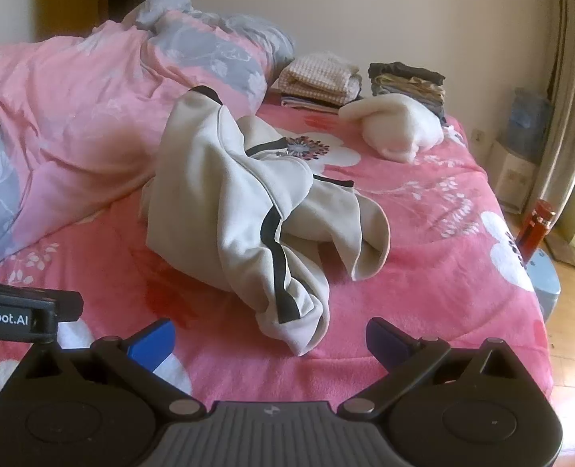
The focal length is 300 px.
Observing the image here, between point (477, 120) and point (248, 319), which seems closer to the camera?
point (248, 319)

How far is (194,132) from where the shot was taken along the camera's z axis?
298 mm

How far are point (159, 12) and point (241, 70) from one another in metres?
0.350

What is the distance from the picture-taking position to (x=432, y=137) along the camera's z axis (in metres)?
0.583

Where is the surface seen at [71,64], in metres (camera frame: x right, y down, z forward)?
(-0.468, -0.383, 0.449)

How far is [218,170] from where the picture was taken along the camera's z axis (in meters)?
0.272

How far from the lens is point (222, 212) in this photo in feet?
0.821

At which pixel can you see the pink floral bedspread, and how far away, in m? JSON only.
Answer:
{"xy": [414, 279], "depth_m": 0.332}

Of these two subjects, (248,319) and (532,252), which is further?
(532,252)

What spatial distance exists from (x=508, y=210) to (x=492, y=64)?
34.16 inches

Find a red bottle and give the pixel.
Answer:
[536, 231]

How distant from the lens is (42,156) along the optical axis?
347 millimetres

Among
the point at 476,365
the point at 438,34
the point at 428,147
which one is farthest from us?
the point at 438,34

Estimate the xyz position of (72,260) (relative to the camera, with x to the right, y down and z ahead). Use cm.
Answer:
(-29.3, 3.2, 32.9)

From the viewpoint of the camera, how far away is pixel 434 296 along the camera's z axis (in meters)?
0.313

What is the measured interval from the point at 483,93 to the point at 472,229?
1.513 meters

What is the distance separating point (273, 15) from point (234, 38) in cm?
108.5

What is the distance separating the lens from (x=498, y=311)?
0.964 ft

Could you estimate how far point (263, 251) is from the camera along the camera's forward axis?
0.244 m
